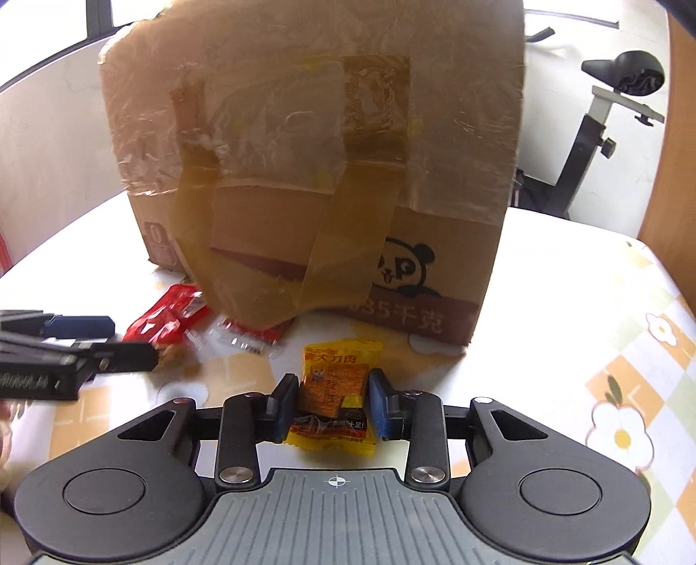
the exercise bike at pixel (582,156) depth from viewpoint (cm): 54.2
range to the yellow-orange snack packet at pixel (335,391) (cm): 12.2
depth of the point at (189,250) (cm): 15.8
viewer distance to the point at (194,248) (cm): 15.9
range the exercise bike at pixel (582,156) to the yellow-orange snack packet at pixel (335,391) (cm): 82.2
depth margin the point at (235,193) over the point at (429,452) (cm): 9.8
